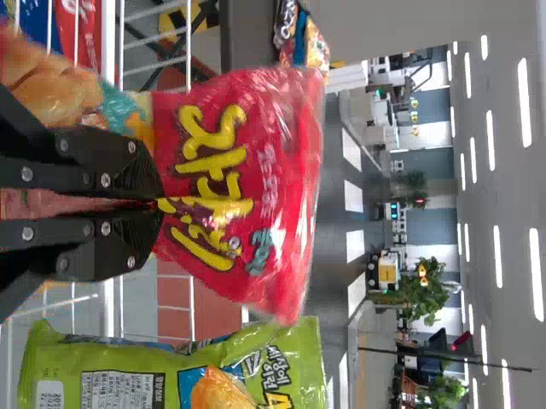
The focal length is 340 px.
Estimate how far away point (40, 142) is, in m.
0.104
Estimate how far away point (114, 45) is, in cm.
33.1
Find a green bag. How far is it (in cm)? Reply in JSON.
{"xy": [270, 364], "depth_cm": 23.0}
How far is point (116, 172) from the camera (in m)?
0.133
